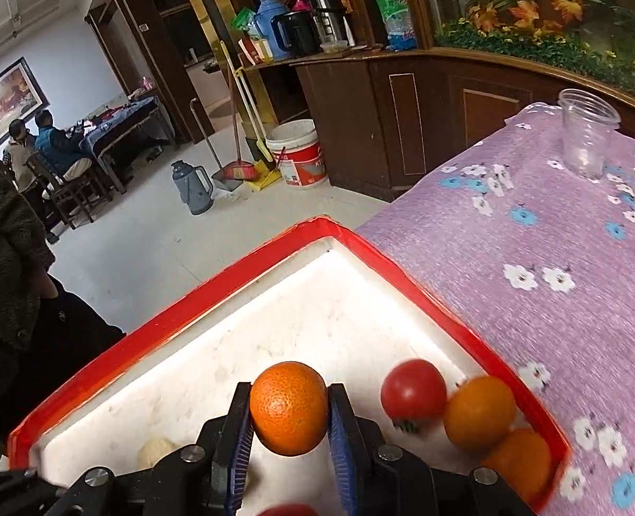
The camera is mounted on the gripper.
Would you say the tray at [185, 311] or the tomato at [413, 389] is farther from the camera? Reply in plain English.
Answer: The tray is the farther one.
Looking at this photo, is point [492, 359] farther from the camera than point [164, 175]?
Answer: no
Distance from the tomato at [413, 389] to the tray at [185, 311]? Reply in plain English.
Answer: They're about 14.1 centimetres apart.
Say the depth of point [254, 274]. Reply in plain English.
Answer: Its depth is about 20.5 centimetres.
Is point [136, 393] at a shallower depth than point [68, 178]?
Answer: yes
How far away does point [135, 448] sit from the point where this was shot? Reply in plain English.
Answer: The camera is 14.6 centimetres from point [135, 448].
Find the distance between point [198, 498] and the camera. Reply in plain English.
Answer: Estimated at 5.7 centimetres.
